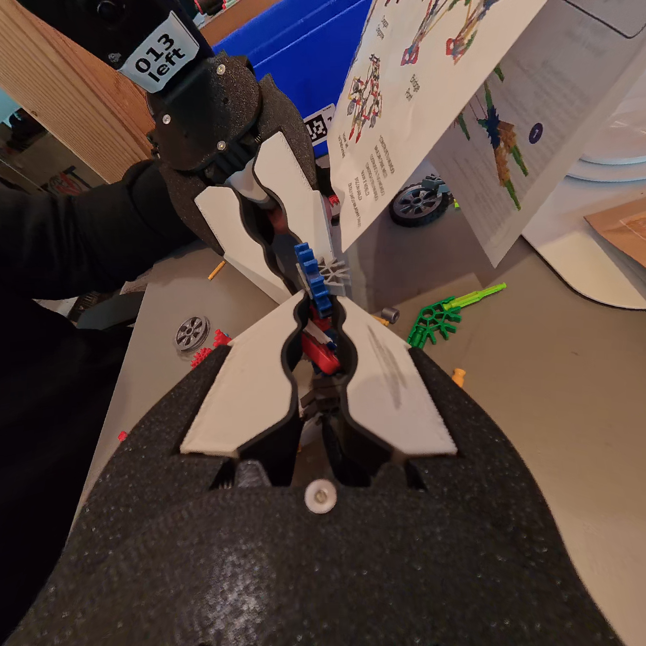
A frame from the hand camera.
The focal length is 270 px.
Compare the blue snowflake connector located at (311, 276) with the green connector located at (435, 320): which one is closer to the camera?
a: the blue snowflake connector
b: the green connector
a
From this vantage point, how far off is the grey connector located at (333, 272)?
a: 64.1 centimetres
b: 13.9 centimetres
c: 23.1 centimetres
d: 38.5 centimetres
b
The surface at (631, 559) or the surface at (38, 465), farther from camera?
a: the surface at (38, 465)
b: the surface at (631, 559)
a
Say the depth of the tyred wheel located at (418, 204).
a: 13.2 centimetres
b: 62.1 centimetres
c: 22.1 centimetres
d: 37.0 centimetres
c
The surface at (449, 117) and the surface at (45, 530): which is further from the camera?
a: the surface at (449, 117)
b: the surface at (45, 530)
b
